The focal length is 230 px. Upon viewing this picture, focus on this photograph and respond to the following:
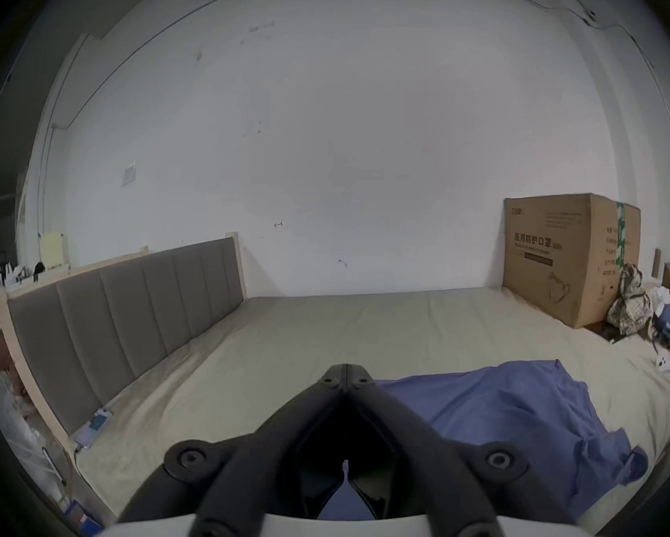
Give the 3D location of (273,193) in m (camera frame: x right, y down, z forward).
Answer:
(-0.332, -0.401, 1.143)

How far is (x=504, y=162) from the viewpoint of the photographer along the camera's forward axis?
91.6 cm

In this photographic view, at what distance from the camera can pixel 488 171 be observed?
95.0cm

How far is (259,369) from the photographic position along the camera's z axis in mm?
574

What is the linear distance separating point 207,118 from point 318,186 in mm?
911

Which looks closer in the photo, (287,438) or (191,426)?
(287,438)

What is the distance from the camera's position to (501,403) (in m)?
0.325

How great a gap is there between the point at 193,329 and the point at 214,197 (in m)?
0.793

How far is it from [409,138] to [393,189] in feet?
0.952

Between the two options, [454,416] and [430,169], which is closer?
[454,416]

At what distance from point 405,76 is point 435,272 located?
1.114m

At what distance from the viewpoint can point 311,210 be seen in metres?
1.138

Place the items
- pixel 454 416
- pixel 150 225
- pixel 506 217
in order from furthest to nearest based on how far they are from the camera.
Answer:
1. pixel 150 225
2. pixel 506 217
3. pixel 454 416

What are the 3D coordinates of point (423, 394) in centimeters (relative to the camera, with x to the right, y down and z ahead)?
(19.2, 28.0, 42.2)

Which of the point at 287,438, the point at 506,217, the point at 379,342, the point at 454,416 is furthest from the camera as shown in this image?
the point at 506,217

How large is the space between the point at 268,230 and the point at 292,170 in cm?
34.9

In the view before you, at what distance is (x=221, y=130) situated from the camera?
1.092m

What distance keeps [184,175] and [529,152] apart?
2.142 meters

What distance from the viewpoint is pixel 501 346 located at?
20.85 inches

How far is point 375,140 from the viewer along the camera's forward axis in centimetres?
101.1

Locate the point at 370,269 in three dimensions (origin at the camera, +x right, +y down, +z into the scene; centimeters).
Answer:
(18.7, 0.5, 116.0)

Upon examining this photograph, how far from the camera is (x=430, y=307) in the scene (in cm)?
90.1

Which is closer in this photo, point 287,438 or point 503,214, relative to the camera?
point 287,438
